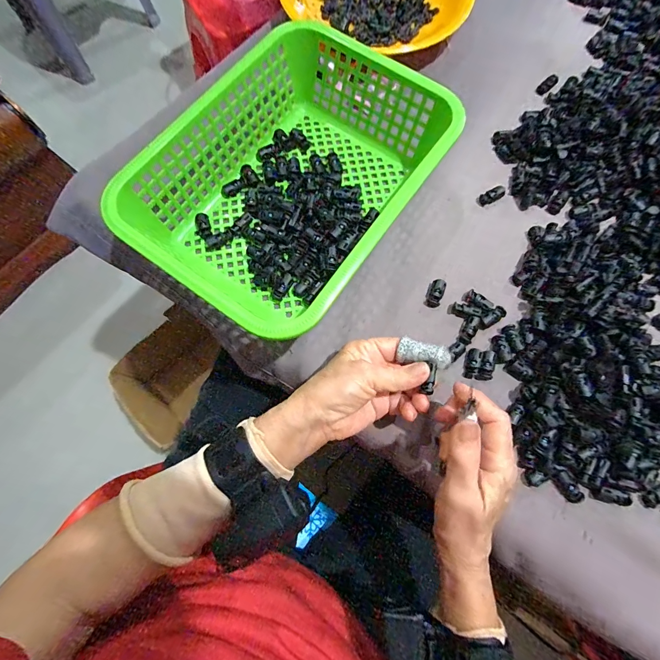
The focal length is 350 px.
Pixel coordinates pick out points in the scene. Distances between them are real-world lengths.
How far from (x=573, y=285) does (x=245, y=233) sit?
0.334 metres

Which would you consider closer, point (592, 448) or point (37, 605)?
point (37, 605)

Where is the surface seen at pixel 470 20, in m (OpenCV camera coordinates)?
(0.192, -0.425, 0.478)

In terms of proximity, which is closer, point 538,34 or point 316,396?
point 316,396

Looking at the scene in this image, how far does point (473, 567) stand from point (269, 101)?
476 millimetres

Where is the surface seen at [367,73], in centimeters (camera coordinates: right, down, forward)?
(3.9, -26.7, 36.3)

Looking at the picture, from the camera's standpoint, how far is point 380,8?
1.530ft

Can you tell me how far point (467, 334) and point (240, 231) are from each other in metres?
0.256

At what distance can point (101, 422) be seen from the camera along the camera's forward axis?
91.6 cm

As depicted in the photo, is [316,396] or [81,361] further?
[81,361]

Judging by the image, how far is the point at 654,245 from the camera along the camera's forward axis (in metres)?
0.360

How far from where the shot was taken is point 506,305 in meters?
0.360

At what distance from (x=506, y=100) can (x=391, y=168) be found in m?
0.181

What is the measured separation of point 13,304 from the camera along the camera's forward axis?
860 mm

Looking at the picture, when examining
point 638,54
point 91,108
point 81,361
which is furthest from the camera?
point 91,108

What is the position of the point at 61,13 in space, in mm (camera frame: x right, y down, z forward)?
(-799, -940, 1037)

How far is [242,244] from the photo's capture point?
1.217 ft

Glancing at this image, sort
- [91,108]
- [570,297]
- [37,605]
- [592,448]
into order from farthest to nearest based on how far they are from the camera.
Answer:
[91,108] → [570,297] → [592,448] → [37,605]

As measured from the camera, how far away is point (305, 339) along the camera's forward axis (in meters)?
0.336

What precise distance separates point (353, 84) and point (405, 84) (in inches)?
2.44

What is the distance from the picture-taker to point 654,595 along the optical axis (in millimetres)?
292

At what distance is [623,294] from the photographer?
0.341 meters
